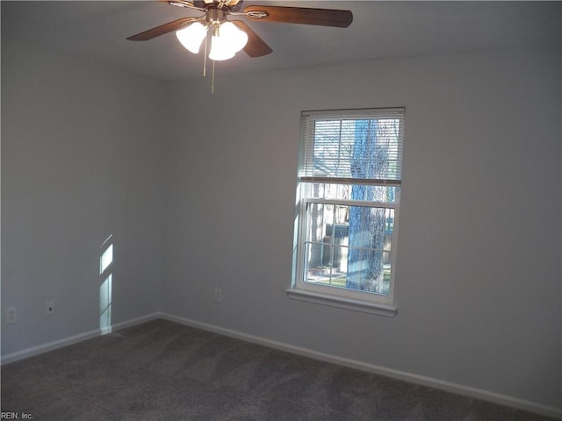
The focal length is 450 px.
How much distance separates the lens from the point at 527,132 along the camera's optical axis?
2.83 metres

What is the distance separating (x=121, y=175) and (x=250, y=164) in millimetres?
1146

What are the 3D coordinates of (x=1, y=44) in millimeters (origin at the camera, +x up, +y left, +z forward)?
(1117, 1877, 3037)

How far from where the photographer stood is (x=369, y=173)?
3.40m

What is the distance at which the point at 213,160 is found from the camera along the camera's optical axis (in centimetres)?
405

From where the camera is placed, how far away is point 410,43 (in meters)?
2.83

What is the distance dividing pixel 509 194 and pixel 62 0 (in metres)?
2.83

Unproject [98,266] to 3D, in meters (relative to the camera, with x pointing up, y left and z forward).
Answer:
(-0.47, 1.53, 3.81)

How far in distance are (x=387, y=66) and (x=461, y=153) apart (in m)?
0.82

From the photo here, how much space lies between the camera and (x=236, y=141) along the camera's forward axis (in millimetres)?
3906

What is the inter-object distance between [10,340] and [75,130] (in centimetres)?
162

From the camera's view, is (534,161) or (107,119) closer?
(534,161)

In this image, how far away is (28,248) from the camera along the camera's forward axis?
329cm

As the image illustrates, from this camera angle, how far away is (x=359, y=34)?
8.93ft

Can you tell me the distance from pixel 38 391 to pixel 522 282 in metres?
3.12

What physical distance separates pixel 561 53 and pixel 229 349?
10.2ft

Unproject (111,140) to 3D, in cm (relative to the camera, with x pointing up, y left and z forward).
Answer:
(59, 144, 384)

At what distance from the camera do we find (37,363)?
10.6ft

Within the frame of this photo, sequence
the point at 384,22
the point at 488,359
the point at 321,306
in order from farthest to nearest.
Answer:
1. the point at 321,306
2. the point at 488,359
3. the point at 384,22

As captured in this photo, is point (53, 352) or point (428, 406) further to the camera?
point (53, 352)

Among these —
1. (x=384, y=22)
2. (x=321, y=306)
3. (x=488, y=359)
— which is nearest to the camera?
(x=384, y=22)

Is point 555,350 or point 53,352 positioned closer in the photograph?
point 555,350

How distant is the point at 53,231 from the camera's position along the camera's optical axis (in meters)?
3.45
